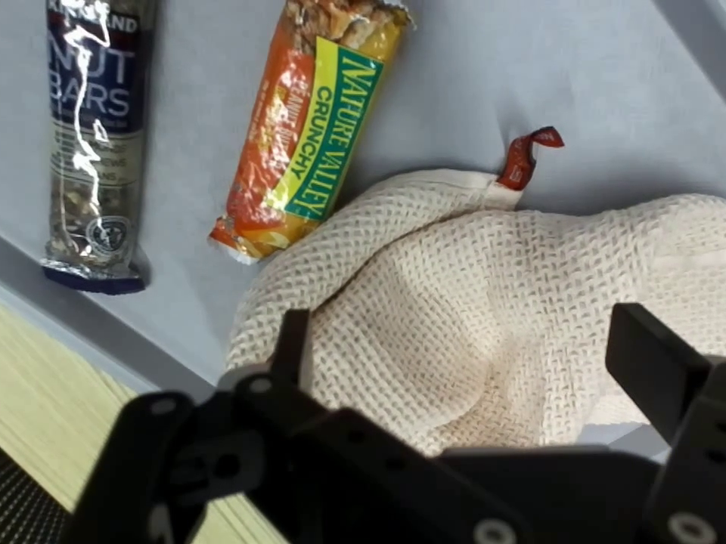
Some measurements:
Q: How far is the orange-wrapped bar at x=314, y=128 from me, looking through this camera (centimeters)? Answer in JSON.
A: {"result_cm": 20.2}
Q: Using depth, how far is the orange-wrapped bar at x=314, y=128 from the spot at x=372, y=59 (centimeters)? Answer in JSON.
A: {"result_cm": 3.2}
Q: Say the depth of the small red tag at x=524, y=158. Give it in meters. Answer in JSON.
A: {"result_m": 0.224}
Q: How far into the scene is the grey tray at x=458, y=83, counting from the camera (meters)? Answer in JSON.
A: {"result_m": 0.216}
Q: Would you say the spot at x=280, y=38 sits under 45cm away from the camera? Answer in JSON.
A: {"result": true}
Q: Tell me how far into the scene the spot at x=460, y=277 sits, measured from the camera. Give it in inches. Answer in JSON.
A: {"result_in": 9.5}
